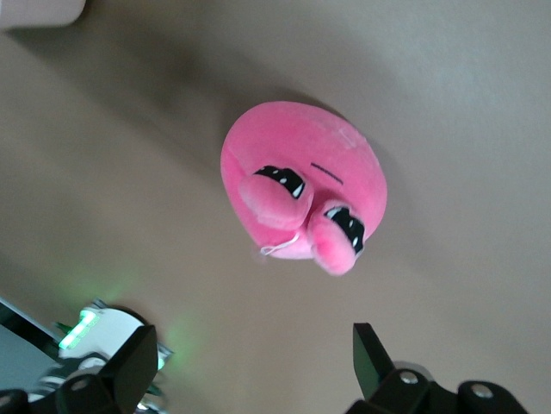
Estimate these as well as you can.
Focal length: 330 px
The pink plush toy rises 19.2cm from the table.
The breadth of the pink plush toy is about 17.8cm.
